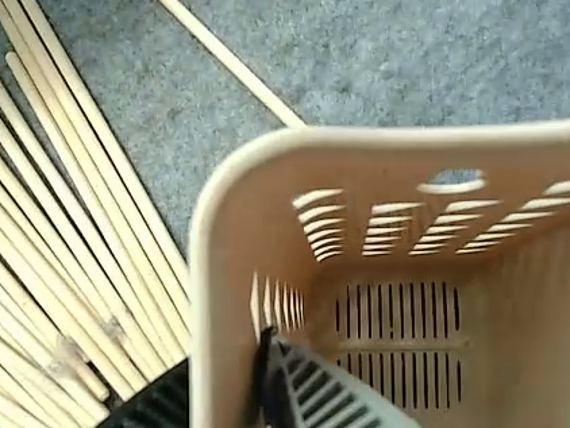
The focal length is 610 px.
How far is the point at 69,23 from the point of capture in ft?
0.699

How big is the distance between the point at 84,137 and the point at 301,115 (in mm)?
75

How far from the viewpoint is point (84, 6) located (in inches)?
8.36

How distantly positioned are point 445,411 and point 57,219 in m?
0.148

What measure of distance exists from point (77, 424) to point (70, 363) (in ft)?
0.070

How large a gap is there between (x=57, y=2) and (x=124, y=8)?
2.4cm

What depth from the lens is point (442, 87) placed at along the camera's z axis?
0.201m

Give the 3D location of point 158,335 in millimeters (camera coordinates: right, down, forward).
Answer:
(-44, 42, 208)

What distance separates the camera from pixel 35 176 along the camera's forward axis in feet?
0.701

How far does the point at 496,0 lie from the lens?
0.200 m

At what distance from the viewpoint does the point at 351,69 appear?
204mm

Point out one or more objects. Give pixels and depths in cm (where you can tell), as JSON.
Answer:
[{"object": "chopsticks", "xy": [0, 242], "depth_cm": 21.4}, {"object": "single chopstick", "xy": [200, 34], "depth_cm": 20.9}, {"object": "basket", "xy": [392, 188]}]

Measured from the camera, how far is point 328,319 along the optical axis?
0.681 ft

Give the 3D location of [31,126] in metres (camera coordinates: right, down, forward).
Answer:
(-0.088, -0.030, 0.214)

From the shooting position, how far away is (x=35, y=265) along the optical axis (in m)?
0.213
